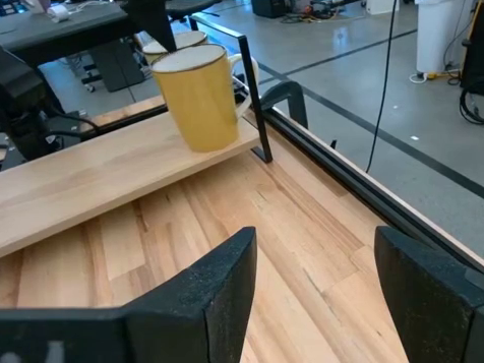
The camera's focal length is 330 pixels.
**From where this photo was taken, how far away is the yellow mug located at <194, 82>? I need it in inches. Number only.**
15.3

